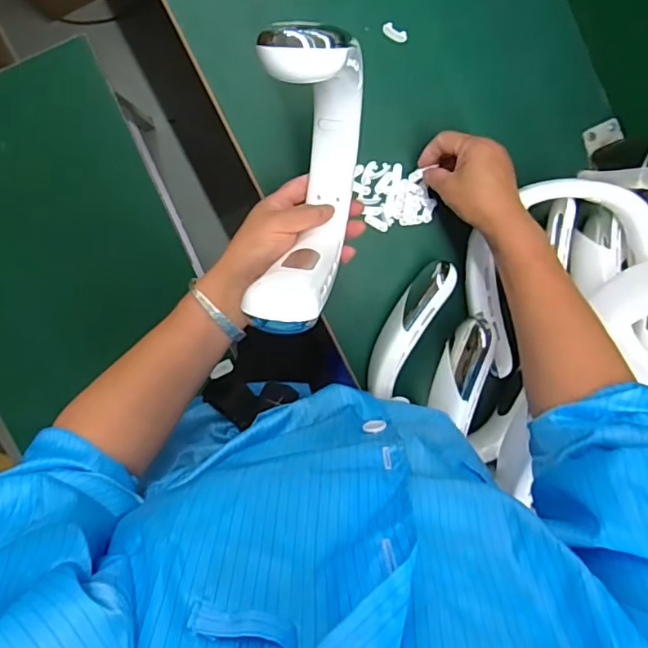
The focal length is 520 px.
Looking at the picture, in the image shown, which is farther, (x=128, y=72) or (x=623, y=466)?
(x=128, y=72)

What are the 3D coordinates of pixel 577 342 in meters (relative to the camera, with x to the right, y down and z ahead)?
(0.195, 0.011, 0.431)

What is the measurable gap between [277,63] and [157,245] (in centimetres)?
65.0

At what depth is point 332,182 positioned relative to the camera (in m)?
0.47

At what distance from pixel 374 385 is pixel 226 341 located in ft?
0.68

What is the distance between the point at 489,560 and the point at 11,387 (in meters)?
0.80

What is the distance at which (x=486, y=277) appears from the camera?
0.56 m

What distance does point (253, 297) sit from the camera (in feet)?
1.09

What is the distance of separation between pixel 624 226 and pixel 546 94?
0.16m

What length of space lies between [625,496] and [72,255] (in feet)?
2.60

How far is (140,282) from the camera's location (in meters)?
0.87

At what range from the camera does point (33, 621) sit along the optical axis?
179 mm

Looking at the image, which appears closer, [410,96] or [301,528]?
[301,528]

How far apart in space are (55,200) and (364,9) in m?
0.56

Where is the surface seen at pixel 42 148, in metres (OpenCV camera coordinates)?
(-0.441, -0.274, 0.749)

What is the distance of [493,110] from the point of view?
0.55 m

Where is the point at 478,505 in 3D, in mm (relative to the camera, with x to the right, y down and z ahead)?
(90, 106, 337)

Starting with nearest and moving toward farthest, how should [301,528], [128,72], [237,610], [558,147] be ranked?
[237,610] → [301,528] → [558,147] → [128,72]

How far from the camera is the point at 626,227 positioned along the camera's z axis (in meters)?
0.55

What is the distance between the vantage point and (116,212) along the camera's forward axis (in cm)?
82.6

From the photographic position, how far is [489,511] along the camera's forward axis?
333 millimetres

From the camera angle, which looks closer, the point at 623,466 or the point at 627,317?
the point at 623,466

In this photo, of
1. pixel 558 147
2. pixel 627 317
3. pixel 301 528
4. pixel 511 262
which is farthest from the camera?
pixel 558 147
